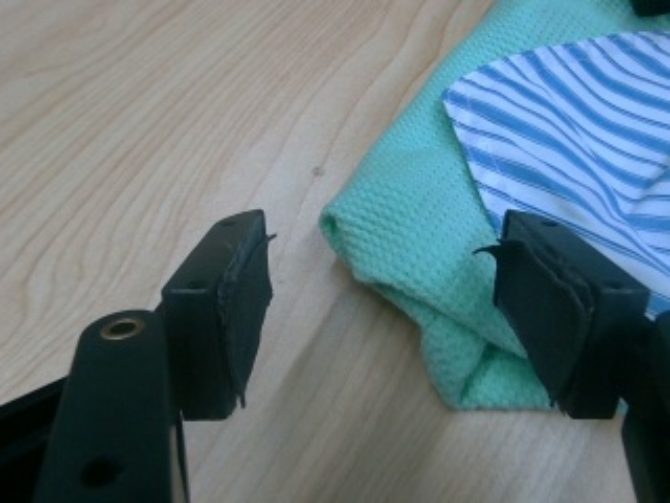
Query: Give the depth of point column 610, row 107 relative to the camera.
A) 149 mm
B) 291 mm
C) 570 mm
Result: A)
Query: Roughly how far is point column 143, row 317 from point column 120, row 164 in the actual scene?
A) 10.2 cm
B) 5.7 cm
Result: A)
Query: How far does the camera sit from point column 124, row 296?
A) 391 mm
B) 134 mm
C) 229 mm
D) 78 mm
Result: B)
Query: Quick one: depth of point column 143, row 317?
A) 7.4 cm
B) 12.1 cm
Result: A)
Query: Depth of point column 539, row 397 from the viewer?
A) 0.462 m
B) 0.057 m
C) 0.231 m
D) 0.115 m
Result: D)
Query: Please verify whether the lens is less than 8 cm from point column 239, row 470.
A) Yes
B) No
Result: B)
